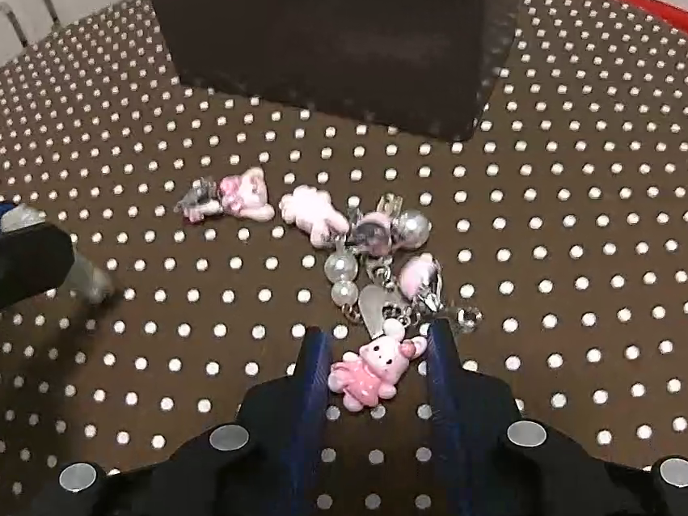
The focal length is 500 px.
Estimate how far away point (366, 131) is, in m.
0.189
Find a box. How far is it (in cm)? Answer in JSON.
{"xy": [370, 4], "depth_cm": 14.9}
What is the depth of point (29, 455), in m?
0.115
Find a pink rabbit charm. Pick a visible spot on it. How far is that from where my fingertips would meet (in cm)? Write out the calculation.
Where the fingertips would meet: pixel (376, 361), depth ≈ 12.9 cm
Pink rabbit charm: pixel (365, 377), depth ≈ 12.4 cm
Ahead = object depth − fingertip depth = 12.4 − 12.9 = -0.5 cm
Right of the fingertips ≈ -0.3 cm
Down from the fingertips ≈ 0.3 cm
Total distance = √(ahead² + right² + down²) = √((-0.5)² + (-0.3)² + 0.3²) = 0.7 cm
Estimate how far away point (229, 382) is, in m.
0.130
